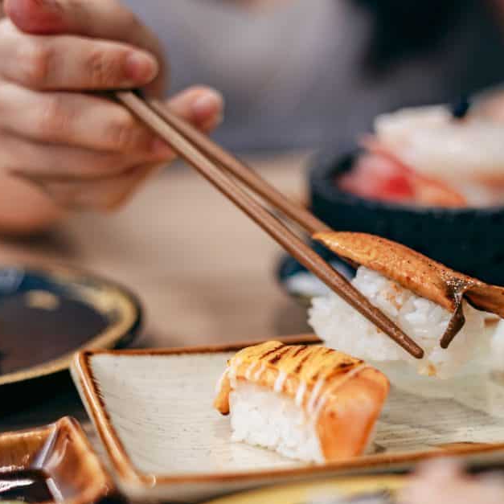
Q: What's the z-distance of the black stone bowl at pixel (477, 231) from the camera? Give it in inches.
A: Its depth is about 21.3in.
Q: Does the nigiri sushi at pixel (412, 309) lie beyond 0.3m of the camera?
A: yep
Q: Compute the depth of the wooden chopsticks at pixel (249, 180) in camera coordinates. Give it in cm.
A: It's roughly 52.9cm from the lens.
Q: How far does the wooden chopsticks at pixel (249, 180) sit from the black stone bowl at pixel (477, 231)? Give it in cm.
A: Looks like 9.4cm.
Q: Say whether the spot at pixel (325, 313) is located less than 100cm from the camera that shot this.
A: yep
